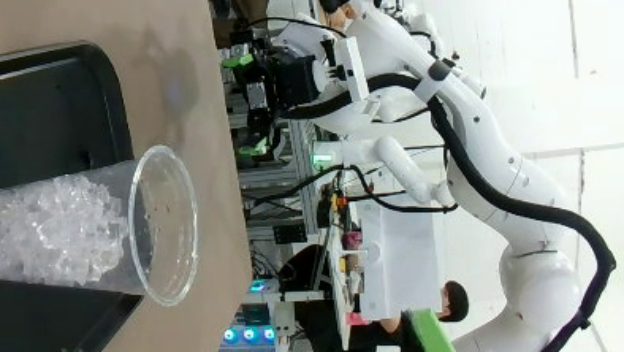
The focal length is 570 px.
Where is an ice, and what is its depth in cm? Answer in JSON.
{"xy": [57, 230], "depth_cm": 31.0}
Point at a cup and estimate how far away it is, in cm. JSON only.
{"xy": [113, 227], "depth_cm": 29.5}
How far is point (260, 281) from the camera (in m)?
2.990
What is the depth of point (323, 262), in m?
2.944
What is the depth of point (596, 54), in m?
3.487
